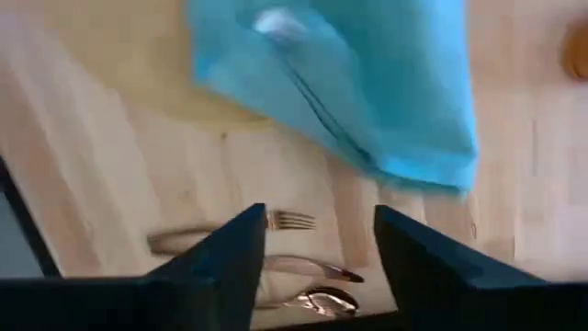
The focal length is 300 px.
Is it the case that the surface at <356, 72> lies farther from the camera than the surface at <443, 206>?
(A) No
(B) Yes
A
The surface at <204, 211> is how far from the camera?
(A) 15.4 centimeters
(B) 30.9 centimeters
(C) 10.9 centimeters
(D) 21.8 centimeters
B
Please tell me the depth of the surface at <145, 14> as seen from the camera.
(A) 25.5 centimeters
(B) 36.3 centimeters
A
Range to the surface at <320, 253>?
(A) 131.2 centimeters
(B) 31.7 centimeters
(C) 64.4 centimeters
B
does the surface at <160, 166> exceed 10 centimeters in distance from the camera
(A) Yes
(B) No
A
